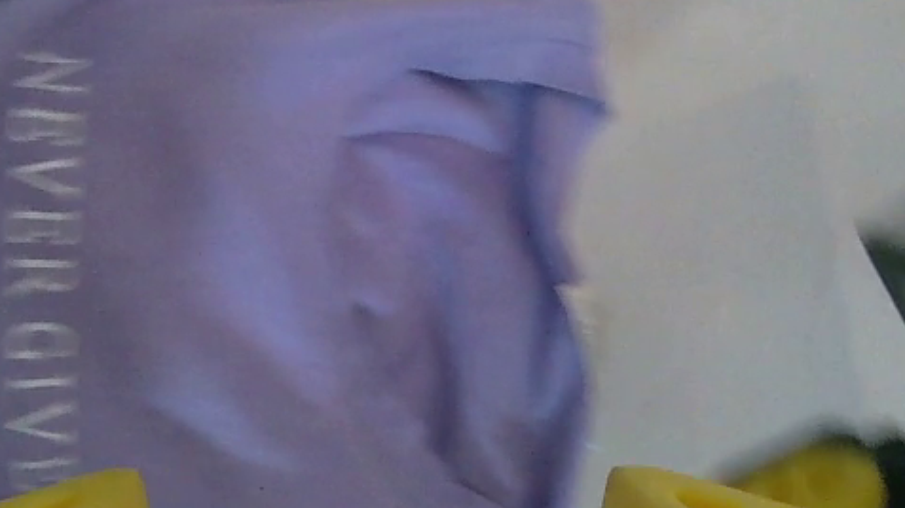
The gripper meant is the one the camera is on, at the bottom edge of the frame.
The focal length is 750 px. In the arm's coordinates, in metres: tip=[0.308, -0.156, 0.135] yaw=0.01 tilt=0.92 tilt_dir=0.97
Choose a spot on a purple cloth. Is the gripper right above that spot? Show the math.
Purple cloth: at (293, 315)
Where the gripper would land: (93, 468)
Offset right in the picture ≈ 0.039 m
Offset up in the picture ≈ 0.038 m
Picture right, in the arm's axes = (cos(yaw), sin(yaw)) = (cos(0.01), sin(0.01)) = (1.000, 0.010)
Picture up, in the arm's axes = (-sin(yaw), cos(yaw)) = (-0.010, 1.000)
Move = offset right × picture right + offset up × picture up = 0.039 × (1.000, 0.010) + 0.038 × (-0.010, 1.000) = (0.039, 0.038) m
Target = tip + move = (0.308, -0.156) + (0.039, 0.038) = (0.347, -0.118) m
Distance to move = √(0.039² + 0.038²) = 0.054 m
Lined up (within 0.02 m)? 0.054 ≥ 0.02, so no
